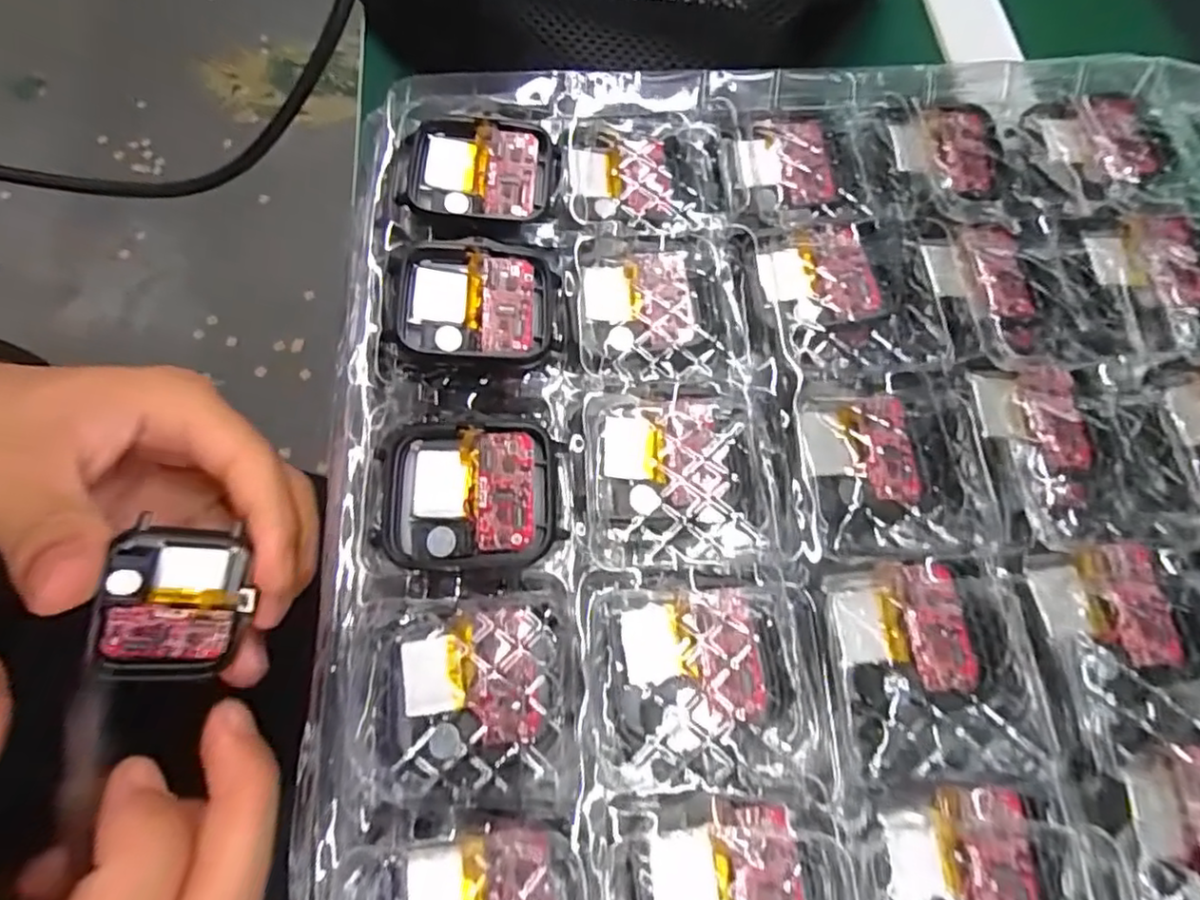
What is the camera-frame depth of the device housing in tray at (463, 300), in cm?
18.3
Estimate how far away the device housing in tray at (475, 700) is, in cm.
15.6
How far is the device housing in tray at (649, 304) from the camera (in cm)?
19.7
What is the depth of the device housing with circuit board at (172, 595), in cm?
17.9
